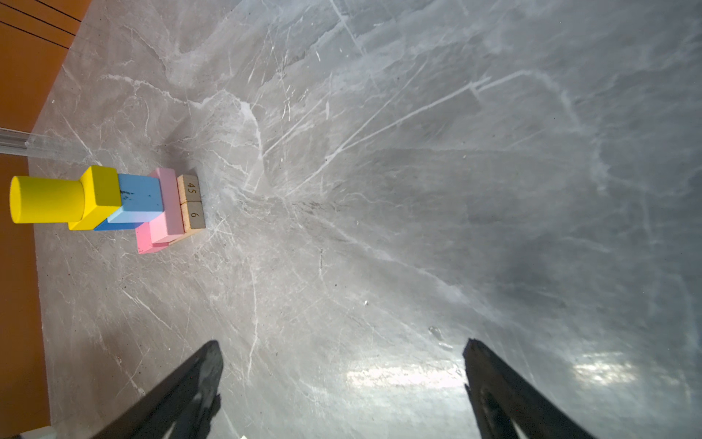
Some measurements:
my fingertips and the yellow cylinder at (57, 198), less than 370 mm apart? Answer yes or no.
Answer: yes
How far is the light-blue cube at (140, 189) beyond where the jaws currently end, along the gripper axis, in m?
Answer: 0.130 m
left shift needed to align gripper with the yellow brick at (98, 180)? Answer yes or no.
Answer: yes
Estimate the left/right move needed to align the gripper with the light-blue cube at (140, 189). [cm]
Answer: left 16.6 cm
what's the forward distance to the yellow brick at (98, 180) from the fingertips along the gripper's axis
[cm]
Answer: 11.3 cm
